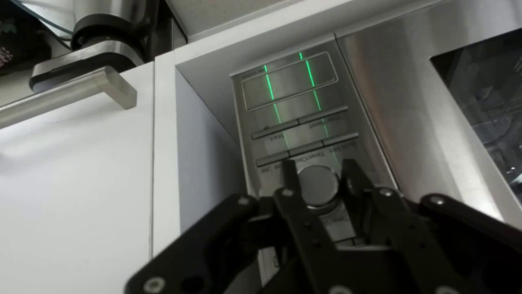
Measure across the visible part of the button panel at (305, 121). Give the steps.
Actual size ≈ 8.7 cm
Endpoints: (240, 131), (366, 112)
Apparent size = √((366 − 240)² + (131 − 112)²) = 127 px
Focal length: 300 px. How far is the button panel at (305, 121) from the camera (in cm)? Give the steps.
Depth = focal length × actual size / apparent size = 300 × 8.7 / 127 = 20.6 cm
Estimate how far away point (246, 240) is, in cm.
11.8
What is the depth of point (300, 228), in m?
0.096
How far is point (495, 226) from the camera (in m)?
0.105
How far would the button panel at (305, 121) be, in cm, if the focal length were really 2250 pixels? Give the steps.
Depth = focal length × actual size / apparent size = 2250 × 8.7 / 127 = 154.1 cm
